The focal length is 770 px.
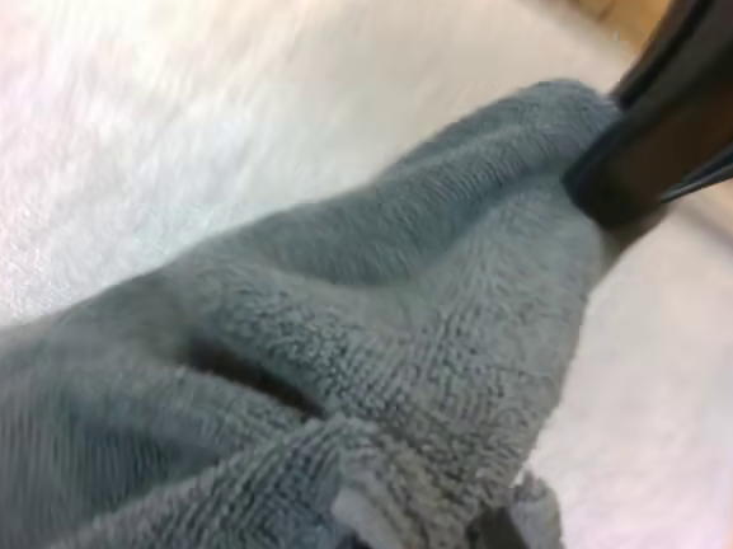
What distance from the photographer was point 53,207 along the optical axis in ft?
0.972

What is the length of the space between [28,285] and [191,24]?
13.8 cm

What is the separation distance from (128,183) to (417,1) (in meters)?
0.183

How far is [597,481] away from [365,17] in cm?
24.6

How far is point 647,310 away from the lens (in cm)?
38.5

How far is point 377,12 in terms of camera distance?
389mm

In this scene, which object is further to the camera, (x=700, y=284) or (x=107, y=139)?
(x=700, y=284)

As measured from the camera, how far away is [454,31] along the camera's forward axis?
0.404 meters

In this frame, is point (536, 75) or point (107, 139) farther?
point (536, 75)

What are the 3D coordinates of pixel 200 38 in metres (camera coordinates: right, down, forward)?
(-0.073, -0.104, 0.346)

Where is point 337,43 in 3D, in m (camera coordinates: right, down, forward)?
(-0.014, -0.110, 0.373)

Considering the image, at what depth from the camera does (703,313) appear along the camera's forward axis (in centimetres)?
39.8

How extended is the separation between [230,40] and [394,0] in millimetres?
94

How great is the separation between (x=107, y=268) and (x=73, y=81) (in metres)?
0.081

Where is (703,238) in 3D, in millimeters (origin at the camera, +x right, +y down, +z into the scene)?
(183, -20, 418)

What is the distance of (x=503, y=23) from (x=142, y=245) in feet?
0.768

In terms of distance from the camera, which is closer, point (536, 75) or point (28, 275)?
point (28, 275)

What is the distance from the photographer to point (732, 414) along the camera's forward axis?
38.2 centimetres

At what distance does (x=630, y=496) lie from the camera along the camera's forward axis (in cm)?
34.3

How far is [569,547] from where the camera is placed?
32.3 cm

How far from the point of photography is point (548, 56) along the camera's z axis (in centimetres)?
42.3
